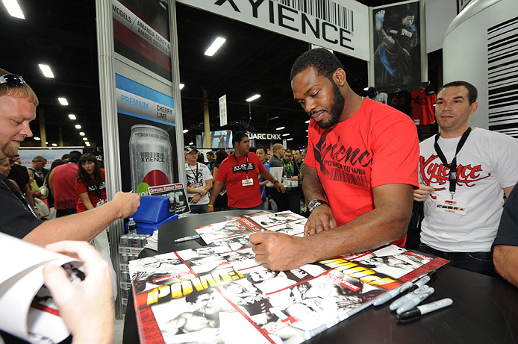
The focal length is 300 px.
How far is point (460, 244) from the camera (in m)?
1.570
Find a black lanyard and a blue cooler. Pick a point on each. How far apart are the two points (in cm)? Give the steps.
Black lanyard: at (454, 161), depth ≈ 164.2 cm
Blue cooler: at (152, 214), depth ≈ 162.2 cm
Gap across the image ≈ 167.8 cm
Depth gap = 164.2 − 162.2 = 2.0 cm
Total distance = √(gap across the image² + depth gap²) = √(167.8² + 2.0²) = 167.8 cm
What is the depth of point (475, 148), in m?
1.626
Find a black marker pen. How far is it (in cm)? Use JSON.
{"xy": [425, 309], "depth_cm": 69.8}
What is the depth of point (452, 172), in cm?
163.2
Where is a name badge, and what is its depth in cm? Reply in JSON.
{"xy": [451, 204], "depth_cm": 162.0}
